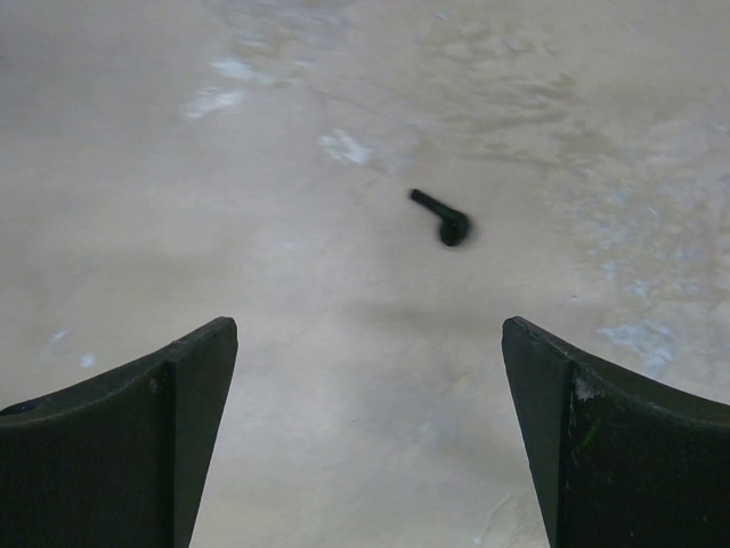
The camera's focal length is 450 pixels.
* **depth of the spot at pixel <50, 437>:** 0.064 meters
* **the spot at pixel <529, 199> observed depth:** 0.200 meters
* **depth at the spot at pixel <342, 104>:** 0.212 meters
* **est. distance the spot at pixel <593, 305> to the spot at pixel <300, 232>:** 0.139 meters
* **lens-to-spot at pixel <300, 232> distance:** 0.219 meters
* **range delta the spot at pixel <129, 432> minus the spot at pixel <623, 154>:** -0.107 meters
